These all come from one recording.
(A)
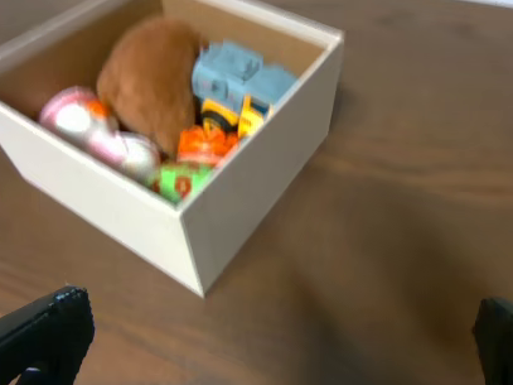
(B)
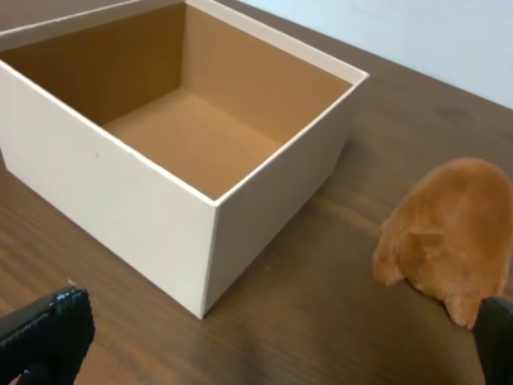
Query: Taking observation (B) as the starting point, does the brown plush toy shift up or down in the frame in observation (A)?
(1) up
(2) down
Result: 1
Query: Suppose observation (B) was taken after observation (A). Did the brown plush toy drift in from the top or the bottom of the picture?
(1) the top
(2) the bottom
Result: 1
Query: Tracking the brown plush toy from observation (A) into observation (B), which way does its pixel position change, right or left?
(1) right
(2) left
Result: 1
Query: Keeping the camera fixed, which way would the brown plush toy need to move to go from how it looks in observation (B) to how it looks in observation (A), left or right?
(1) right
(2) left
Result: 2
